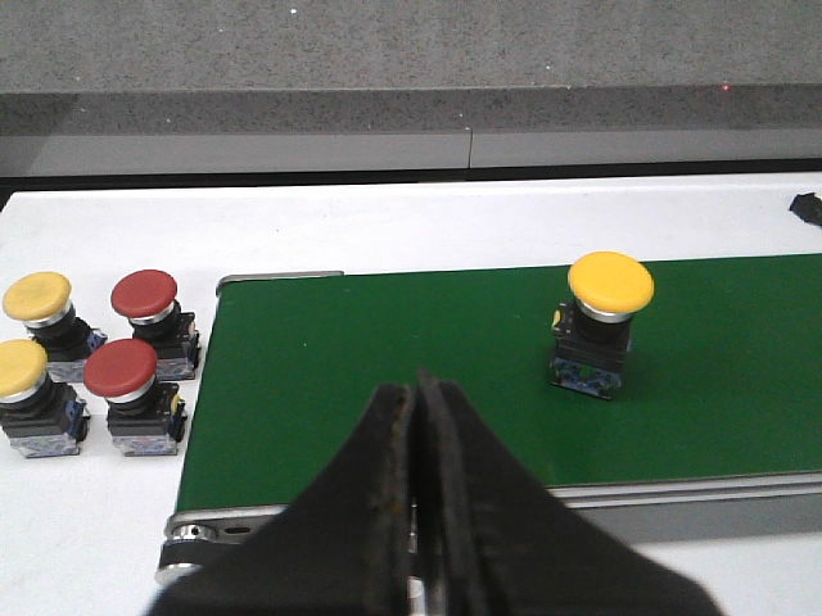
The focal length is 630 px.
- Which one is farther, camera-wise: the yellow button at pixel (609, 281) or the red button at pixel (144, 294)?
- The red button
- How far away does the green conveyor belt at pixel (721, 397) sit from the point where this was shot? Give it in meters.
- 0.334 m
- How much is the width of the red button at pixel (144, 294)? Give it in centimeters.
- 3.7 cm
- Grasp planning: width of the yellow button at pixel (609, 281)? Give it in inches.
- 1.5 in
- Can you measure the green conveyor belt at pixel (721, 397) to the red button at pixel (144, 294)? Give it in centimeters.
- 32.9 cm
